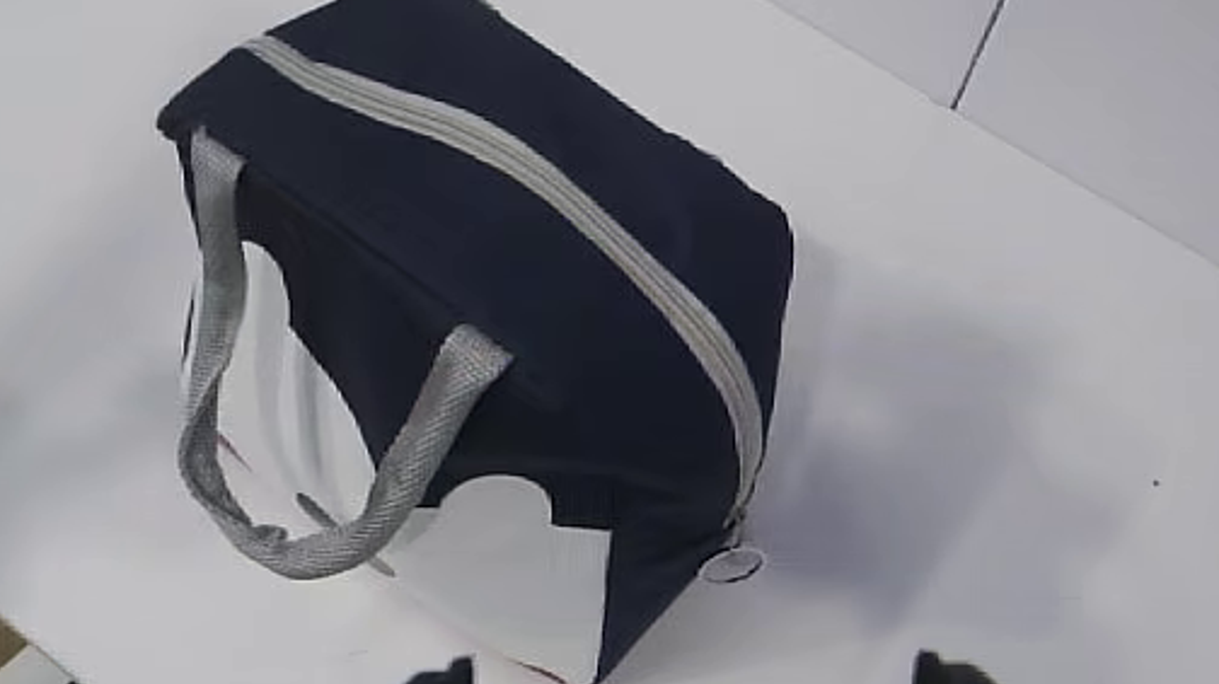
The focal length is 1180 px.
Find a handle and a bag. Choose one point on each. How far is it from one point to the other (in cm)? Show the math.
Handle: at (468, 363), depth ≈ 34.9 cm
Bag: at (489, 303), depth ≈ 35.1 cm
Gap across the image ≈ 1.9 cm
Depth gap = 35.1 - 34.9 = 0.2 cm
Distance = √(gap across the image² + depth gap²) = √(1.9² + 0.2²) = 1.9 cm
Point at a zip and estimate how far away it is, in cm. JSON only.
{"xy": [371, 97], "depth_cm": 40.0}
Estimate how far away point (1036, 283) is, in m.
0.69
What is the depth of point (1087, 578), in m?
0.59
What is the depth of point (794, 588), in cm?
56.3
